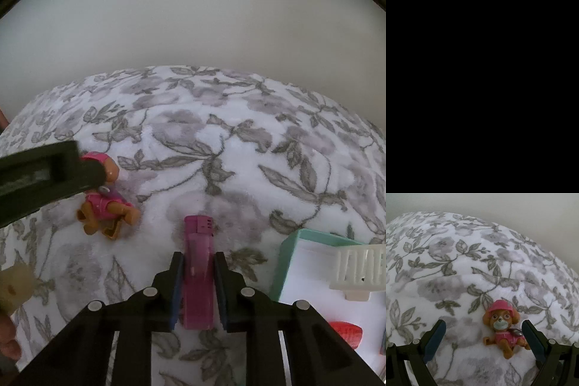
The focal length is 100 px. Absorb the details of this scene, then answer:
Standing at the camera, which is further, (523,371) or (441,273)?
(441,273)

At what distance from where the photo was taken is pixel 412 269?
0.517 ft

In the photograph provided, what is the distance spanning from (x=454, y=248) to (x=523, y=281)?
0.155 m

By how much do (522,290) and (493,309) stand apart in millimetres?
79

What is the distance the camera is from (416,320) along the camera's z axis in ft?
0.392

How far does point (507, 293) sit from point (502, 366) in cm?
11.6

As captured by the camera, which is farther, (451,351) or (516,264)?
(516,264)

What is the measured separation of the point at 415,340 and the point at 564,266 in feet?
1.327

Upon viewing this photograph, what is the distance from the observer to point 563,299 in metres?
0.170

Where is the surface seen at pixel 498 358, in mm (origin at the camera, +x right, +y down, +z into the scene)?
(22, 97, 114)

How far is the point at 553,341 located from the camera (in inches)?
2.38

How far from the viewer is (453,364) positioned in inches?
4.02

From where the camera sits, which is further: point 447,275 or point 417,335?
point 447,275

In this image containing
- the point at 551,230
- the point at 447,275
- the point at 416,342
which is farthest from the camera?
the point at 551,230

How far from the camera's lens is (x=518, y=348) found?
125mm

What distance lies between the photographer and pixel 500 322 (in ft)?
0.360

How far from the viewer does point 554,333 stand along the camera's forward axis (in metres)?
0.141

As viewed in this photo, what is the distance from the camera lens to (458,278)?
0.149 metres

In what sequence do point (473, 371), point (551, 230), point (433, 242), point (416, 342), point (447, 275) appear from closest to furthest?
point (416, 342)
point (473, 371)
point (447, 275)
point (433, 242)
point (551, 230)

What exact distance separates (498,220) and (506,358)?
384mm

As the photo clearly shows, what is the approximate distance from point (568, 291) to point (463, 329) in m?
0.276

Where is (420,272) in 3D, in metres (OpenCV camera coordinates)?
(-0.114, -0.033, 0.158)

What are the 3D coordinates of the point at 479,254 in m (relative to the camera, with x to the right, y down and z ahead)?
(-0.007, -0.071, 0.196)
